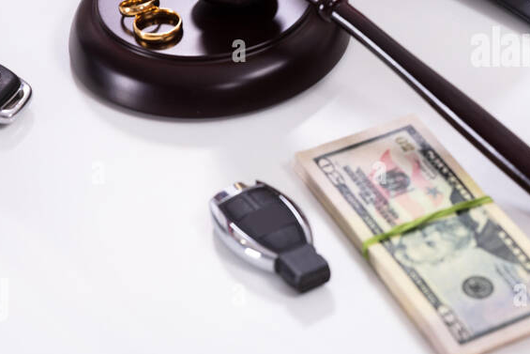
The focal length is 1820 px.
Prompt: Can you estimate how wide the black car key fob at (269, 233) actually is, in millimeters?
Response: About 33 mm, judging by the image.

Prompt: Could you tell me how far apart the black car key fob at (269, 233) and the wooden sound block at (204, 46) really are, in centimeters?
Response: They're about 11.6 cm apart.

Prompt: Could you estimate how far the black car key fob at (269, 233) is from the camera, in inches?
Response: Roughly 32.3 in from the viewpoint.

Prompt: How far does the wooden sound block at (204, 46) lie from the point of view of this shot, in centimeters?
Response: 88.6 cm, roughly.

